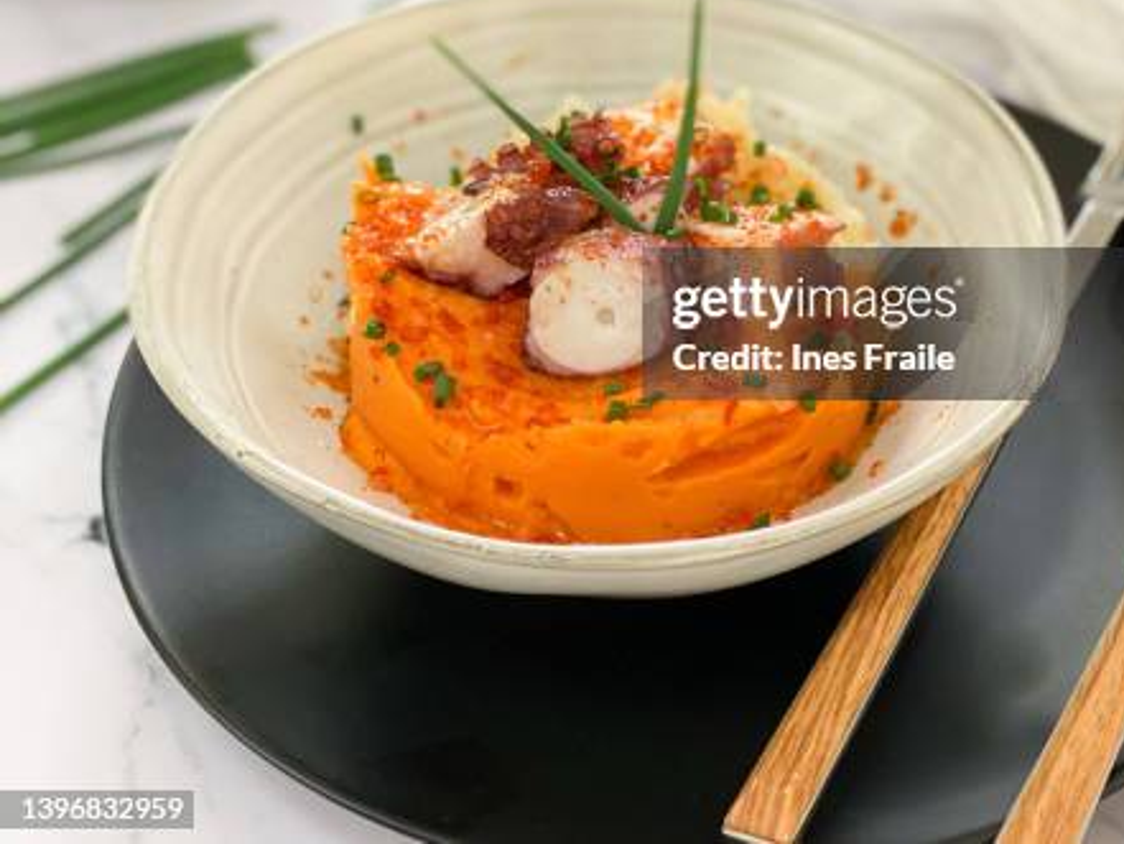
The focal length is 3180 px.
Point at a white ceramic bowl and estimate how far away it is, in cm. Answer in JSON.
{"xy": [544, 49], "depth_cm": 69.9}
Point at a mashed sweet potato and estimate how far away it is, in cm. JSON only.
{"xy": [551, 427], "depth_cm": 59.2}
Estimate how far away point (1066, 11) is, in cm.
76.1
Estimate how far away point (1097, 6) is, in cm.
75.8
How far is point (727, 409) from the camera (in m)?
0.592
